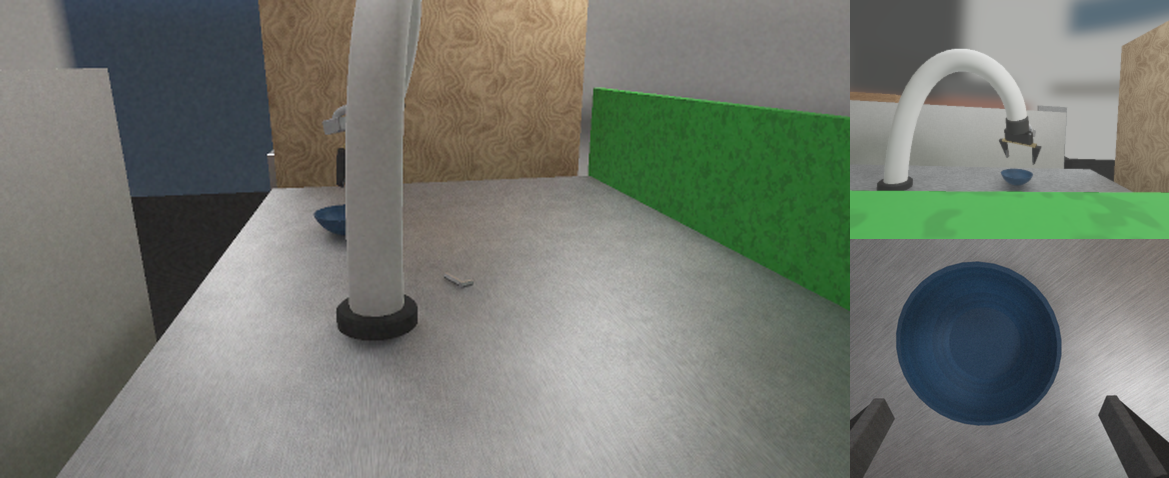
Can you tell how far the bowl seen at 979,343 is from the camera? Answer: Approx. 6.3 inches
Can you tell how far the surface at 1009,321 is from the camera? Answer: Approx. 6.1 inches
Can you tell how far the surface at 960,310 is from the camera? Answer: Approx. 6.0 inches
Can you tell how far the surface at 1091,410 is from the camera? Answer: Approx. 6.8 inches
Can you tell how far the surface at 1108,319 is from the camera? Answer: Approx. 6.1 inches
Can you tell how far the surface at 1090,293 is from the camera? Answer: Approx. 5.9 inches
